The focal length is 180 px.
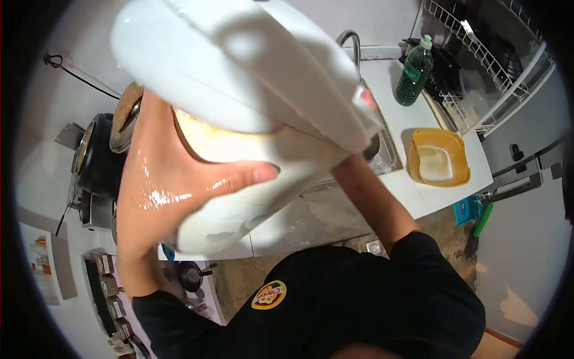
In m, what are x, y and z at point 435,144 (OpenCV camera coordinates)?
(0.416, -0.093, 0.420)

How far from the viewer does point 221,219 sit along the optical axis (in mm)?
168

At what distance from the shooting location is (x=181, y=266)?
3.975 feet

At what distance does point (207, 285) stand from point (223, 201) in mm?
1484

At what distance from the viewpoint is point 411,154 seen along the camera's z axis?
1.371 feet

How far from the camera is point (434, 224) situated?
1.152 meters

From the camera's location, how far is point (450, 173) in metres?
0.398

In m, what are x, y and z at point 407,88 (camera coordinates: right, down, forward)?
(0.321, -0.250, 0.407)

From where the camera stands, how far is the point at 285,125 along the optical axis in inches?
3.71

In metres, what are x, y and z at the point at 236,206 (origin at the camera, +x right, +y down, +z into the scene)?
(-0.051, 0.027, 0.154)

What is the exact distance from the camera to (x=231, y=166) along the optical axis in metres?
0.102

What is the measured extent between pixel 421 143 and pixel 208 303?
1722 mm

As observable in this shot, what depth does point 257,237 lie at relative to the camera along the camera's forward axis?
0.467 meters

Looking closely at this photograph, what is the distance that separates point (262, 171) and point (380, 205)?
0.227 metres

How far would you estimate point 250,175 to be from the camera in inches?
4.19
